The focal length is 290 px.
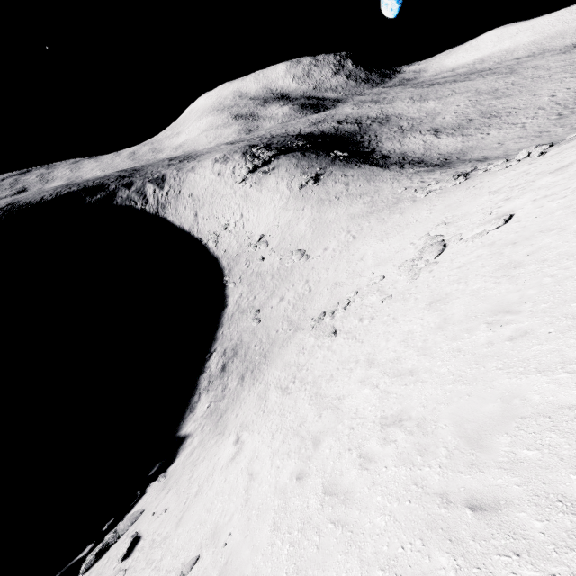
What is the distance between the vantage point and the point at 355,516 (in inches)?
223

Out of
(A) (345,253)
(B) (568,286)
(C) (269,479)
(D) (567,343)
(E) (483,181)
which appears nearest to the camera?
(D) (567,343)

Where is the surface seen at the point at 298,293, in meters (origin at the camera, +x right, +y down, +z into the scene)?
(1.08, 0.61, 29.94)

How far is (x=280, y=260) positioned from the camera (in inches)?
1545

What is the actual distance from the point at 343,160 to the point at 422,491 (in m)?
55.2

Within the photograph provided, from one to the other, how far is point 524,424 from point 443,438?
148cm

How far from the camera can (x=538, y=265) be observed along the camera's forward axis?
27.5 ft

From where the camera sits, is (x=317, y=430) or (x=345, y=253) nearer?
(x=317, y=430)

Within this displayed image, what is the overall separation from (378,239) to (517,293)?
19825 millimetres

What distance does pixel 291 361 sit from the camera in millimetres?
19312

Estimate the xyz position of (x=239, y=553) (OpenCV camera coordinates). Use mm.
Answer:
(-1230, 6796, 7359)

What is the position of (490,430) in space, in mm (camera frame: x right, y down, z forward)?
(3585, 2531, 5109)

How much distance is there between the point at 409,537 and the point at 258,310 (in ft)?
90.5

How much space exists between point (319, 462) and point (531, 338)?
20.5 ft

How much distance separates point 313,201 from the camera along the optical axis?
45.1m

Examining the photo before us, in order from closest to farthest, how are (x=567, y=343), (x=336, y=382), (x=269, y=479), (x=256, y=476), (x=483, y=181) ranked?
(x=567, y=343) → (x=269, y=479) → (x=256, y=476) → (x=336, y=382) → (x=483, y=181)

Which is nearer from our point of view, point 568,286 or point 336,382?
point 568,286

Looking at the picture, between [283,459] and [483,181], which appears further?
[483,181]

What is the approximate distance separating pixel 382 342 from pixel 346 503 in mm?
7392

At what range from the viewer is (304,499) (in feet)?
24.0

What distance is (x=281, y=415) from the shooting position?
13.9m

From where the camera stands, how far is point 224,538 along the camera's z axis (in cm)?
855

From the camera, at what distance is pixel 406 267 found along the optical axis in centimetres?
1769
